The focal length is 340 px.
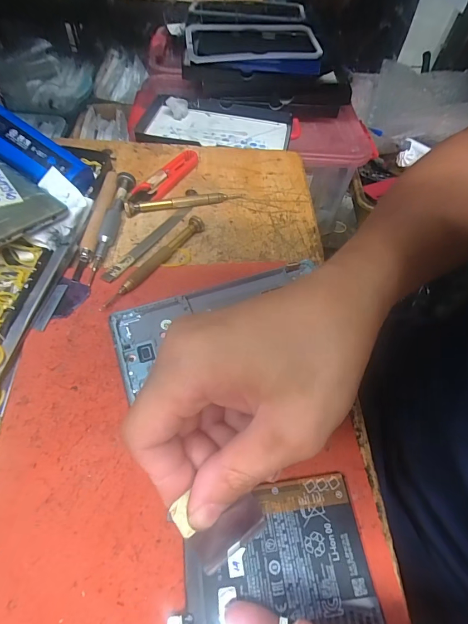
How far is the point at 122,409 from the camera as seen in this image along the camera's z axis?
206 millimetres

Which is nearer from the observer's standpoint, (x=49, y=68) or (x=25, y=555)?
(x=25, y=555)

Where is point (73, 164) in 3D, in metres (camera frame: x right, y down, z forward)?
(-0.130, -0.120, 0.280)

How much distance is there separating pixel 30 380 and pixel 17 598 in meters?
0.11

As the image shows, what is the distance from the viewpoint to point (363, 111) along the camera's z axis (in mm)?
583

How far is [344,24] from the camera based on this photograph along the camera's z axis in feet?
1.53

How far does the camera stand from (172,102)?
435mm

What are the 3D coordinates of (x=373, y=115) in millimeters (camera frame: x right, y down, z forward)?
(234, -331, 578)

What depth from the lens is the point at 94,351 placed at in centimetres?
22.5

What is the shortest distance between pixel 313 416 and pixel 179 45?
64.8 centimetres

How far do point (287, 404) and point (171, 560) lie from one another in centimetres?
10.2

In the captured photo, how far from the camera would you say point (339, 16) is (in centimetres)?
45.8

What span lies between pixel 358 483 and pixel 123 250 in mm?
235

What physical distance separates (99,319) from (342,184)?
1.281 feet

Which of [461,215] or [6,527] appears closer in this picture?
[6,527]

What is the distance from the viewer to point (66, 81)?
600 millimetres

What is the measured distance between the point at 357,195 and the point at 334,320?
0.45m

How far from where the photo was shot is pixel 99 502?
0.583ft

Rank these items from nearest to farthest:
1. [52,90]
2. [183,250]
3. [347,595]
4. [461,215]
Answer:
[347,595]
[461,215]
[183,250]
[52,90]

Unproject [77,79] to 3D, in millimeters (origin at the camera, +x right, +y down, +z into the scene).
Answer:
(-282, -418, 620)

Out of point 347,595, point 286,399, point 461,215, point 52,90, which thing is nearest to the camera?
point 286,399

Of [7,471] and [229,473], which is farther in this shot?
[7,471]

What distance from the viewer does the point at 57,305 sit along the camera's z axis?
0.24 m
